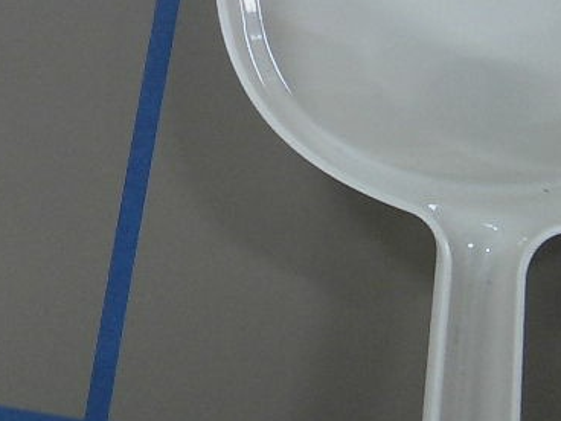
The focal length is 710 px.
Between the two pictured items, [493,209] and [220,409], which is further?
[220,409]

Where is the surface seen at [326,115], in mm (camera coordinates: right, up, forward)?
(20, 42, 306)

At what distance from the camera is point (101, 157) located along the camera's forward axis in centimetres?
31.4

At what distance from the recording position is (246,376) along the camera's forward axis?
0.317 metres

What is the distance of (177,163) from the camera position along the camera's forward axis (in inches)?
12.29

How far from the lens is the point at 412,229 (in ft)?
1.016

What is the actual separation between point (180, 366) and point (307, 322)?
5.8 centimetres

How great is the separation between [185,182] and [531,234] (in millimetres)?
146

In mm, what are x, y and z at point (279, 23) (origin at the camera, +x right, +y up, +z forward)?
(0, 81, 305)

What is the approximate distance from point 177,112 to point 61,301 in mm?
96

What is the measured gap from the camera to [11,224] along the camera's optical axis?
317 millimetres

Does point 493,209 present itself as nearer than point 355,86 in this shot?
Yes

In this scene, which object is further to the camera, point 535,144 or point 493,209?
point 535,144

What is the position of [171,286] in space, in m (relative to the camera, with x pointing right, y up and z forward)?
(-0.047, -0.033, 0.316)

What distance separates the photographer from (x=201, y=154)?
1.022ft

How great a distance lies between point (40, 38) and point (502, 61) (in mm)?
202

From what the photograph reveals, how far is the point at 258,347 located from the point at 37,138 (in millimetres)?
133

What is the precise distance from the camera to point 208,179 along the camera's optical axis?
0.312 meters

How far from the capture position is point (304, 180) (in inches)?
12.21

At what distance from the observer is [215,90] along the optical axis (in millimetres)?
309
